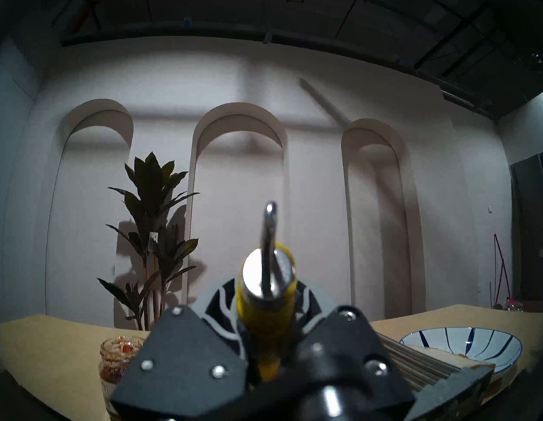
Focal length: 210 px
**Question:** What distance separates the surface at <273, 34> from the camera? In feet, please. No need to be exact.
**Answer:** 7ft

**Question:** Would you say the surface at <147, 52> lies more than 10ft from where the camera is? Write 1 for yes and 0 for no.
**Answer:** 0

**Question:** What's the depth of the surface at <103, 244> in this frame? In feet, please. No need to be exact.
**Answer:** 5ft

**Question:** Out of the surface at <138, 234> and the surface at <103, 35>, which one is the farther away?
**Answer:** the surface at <103, 35>

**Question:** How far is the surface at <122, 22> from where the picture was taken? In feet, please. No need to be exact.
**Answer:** 8ft

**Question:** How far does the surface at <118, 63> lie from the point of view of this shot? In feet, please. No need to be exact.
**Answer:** 6ft

